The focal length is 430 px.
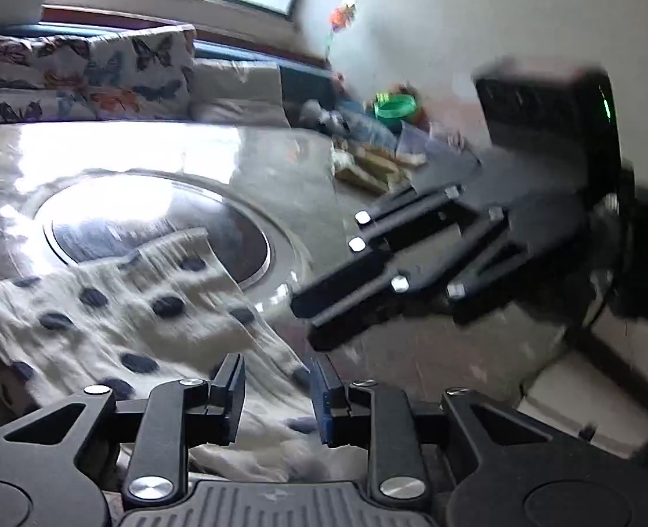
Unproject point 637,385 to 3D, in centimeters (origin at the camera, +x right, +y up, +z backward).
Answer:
(176.0, -66.0, -187.1)

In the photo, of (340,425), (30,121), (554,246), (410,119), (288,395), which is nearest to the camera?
(340,425)

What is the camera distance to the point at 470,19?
7.061 ft

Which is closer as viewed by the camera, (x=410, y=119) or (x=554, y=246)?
(x=554, y=246)

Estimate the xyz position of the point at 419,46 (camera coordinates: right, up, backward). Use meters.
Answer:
(0.628, 1.348, -2.431)

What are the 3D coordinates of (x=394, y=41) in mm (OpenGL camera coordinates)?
(489, 1442, -2554)

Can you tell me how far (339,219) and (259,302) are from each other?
261 mm

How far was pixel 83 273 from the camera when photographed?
10.42 inches

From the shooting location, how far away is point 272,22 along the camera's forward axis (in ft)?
9.742

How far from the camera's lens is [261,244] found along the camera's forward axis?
45.4cm

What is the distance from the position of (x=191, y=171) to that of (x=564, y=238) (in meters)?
0.498

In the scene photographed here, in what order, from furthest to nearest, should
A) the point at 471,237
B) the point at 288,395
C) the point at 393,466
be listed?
the point at 288,395 > the point at 471,237 > the point at 393,466

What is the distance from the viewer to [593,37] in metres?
1.667

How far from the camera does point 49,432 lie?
72 millimetres

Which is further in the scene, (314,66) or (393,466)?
(314,66)

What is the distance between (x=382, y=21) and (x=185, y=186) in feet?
8.618

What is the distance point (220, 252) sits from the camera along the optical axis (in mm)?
411

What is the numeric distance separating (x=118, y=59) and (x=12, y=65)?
49.7 cm

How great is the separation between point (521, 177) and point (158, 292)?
0.234 meters

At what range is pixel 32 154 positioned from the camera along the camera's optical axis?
44.6 centimetres

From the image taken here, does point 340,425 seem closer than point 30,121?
Yes

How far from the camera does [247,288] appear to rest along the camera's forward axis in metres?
0.373

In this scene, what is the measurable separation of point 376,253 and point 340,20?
9.193ft
